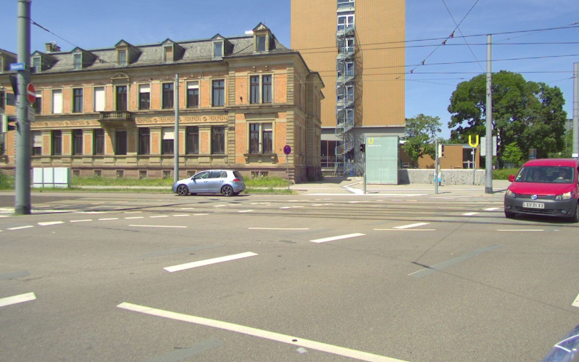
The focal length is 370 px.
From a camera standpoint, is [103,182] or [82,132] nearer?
[103,182]

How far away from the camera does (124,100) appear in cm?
3598

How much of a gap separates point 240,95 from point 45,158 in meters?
22.4

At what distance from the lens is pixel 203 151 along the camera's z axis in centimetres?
3375

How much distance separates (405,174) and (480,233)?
94.0ft

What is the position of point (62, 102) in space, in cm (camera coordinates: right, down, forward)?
(-2368, -787, 3672)

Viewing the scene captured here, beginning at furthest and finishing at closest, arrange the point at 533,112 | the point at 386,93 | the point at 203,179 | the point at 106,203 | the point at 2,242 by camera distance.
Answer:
the point at 533,112 → the point at 386,93 → the point at 203,179 → the point at 106,203 → the point at 2,242

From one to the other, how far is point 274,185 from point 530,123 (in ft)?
233

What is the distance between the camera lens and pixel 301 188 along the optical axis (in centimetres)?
2622

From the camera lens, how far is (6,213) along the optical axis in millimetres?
11363

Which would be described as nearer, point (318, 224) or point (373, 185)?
point (318, 224)

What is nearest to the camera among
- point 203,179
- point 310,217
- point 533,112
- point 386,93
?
point 310,217

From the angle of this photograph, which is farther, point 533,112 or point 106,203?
point 533,112

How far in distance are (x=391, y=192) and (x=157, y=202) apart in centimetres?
1477

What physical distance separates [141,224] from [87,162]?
3204 centimetres

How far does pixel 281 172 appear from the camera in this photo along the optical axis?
1240 inches

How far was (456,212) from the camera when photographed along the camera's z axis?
12.4 metres

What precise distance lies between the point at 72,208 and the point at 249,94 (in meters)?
20.6

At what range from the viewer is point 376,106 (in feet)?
186

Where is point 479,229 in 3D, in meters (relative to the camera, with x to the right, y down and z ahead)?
(4.58, 1.11, 9.13)

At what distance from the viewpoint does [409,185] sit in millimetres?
29698

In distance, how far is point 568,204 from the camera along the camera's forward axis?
1029cm

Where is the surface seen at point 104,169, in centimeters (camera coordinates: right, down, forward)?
(-1853, -114, 3585)
